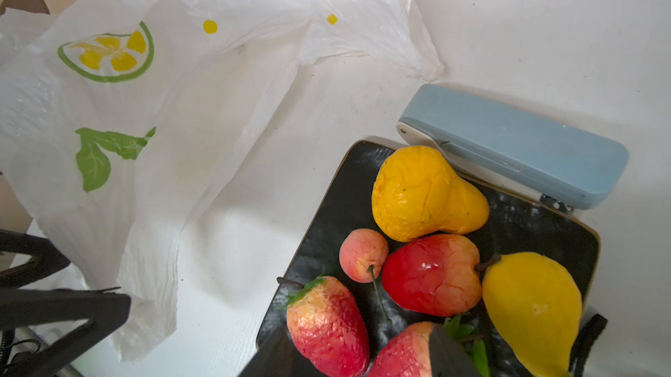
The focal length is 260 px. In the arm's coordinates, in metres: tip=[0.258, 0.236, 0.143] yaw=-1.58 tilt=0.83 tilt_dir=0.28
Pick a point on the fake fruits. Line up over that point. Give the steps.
Fake fruits: at (429, 273)
Where the gripper would land: (402, 310)
Gap right in the image ≈ 0.025 m
Gap up in the image ≈ 0.024 m
Image right, in the arm's axes = (cos(yaw), sin(yaw)) = (cos(-1.58), sin(-1.58)) = (-0.009, -1.000)
Image up, in the arm's axes = (-sin(yaw), cos(yaw)) = (1.000, -0.009)
Move = gap right × image right + gap up × image up = 0.025 × (-0.009, -1.000) + 0.024 × (1.000, -0.009) = (0.024, -0.025) m
Goal = tip + move = (0.258, 0.236) + (0.024, -0.025) = (0.282, 0.211) m
Length of the move = √(0.024² + (-0.025)²) = 0.035 m
Lined up before moving (within 0.02 m)? 0.035 ≥ 0.02, so no
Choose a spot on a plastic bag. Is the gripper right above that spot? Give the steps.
Plastic bag: at (99, 105)
Where the gripper would land: (402, 310)
Gap right in the image ≈ -0.195 m
Gap up in the image ≈ 0.135 m
Image right, in the arm's axes = (cos(yaw), sin(yaw)) = (cos(-1.58), sin(-1.58)) = (-0.009, -1.000)
Image up, in the arm's axes = (-sin(yaw), cos(yaw)) = (1.000, -0.009)
Move = gap right × image right + gap up × image up = -0.195 × (-0.009, -1.000) + 0.135 × (1.000, -0.009) = (0.137, 0.194) m
Goal = tip + move = (0.258, 0.236) + (0.137, 0.194) = (0.395, 0.430) m
Length of the move = √(0.137² + 0.194²) = 0.237 m
Lined up (within 0.02 m)? 0.237 ≥ 0.02, so no
